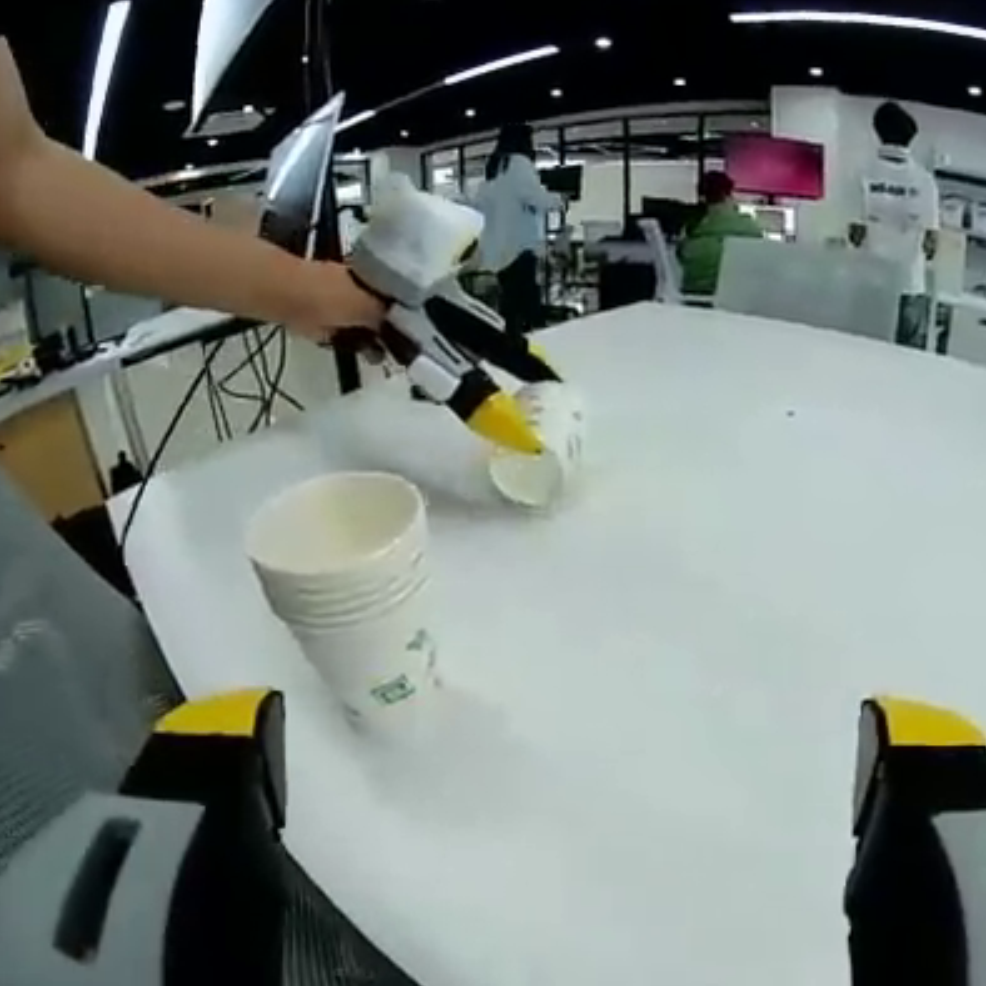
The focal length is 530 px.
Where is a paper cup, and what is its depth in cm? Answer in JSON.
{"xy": [534, 481], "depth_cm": 38.1}
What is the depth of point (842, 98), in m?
3.57
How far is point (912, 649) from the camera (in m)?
0.25
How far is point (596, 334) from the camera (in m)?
0.97
